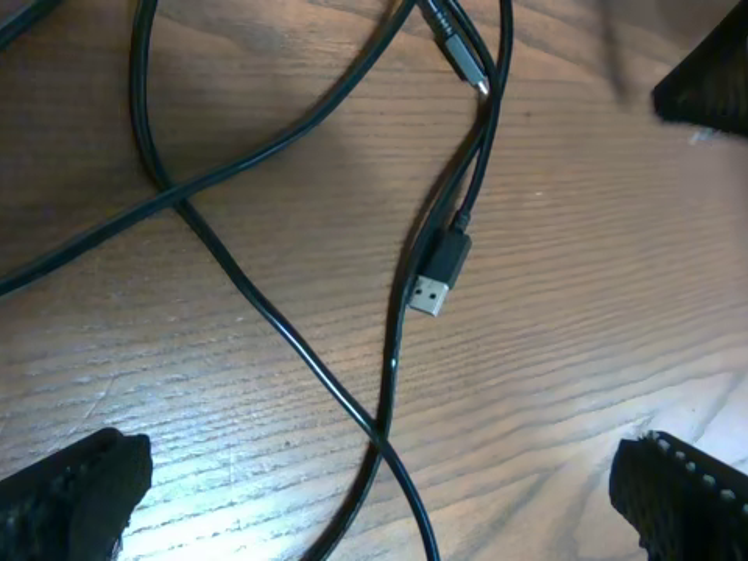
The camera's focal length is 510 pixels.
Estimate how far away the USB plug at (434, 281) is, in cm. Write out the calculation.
Physical size ≈ 3.4 cm
Edges: (420, 310), (460, 230)
Size in the image = √((460 − 420)² + (310 − 230)²) = 89 px
Depth = focal length × physical size ÷ size in the image = 510 × 3.4 ÷ 89 = 19.5 cm
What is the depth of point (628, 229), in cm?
26.8
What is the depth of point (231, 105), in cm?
15.7
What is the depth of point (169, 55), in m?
0.15
